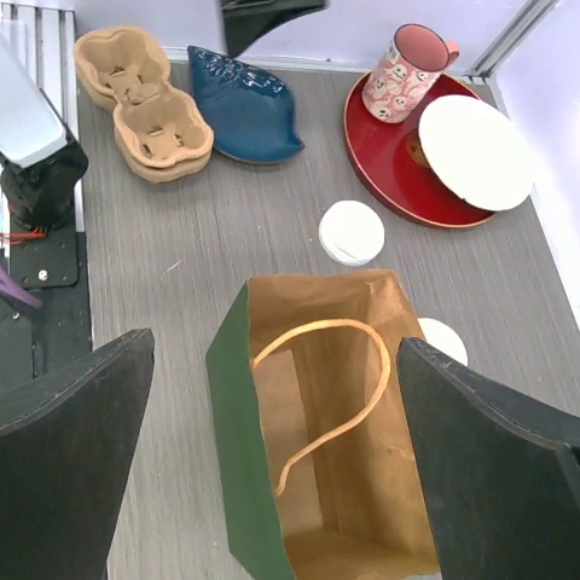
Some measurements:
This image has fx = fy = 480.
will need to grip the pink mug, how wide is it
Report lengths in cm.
Close to 7.9 centimetres.
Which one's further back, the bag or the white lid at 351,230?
The white lid, it's more distant.
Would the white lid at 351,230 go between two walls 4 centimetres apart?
Nope.
